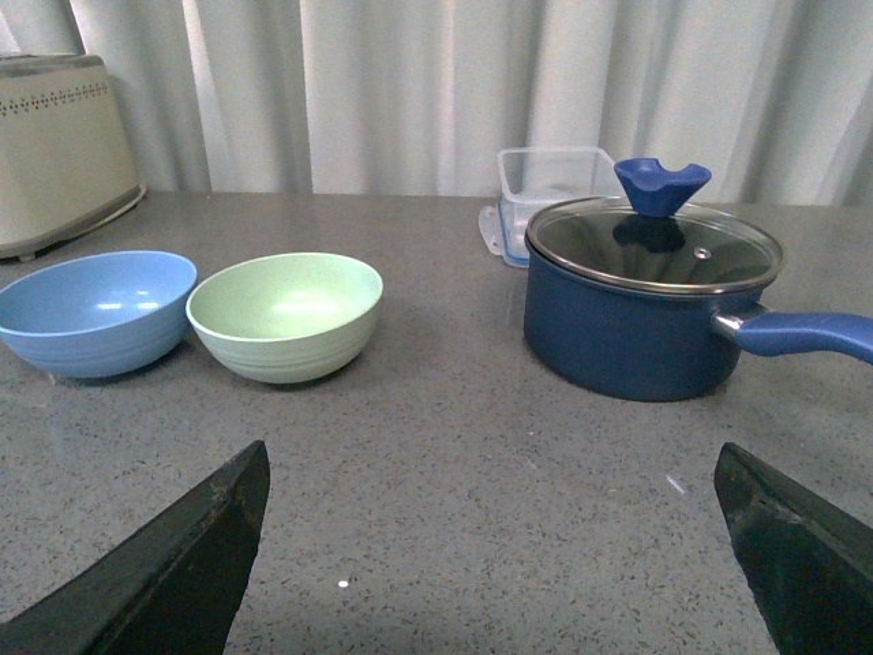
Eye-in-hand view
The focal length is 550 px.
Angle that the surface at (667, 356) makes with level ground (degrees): 84 degrees
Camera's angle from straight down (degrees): 60 degrees
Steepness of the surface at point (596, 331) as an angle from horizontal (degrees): 86 degrees
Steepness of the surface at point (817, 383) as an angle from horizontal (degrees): 0 degrees
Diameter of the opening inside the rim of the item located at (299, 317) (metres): 0.128 metres
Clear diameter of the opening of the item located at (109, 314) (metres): 0.132 metres
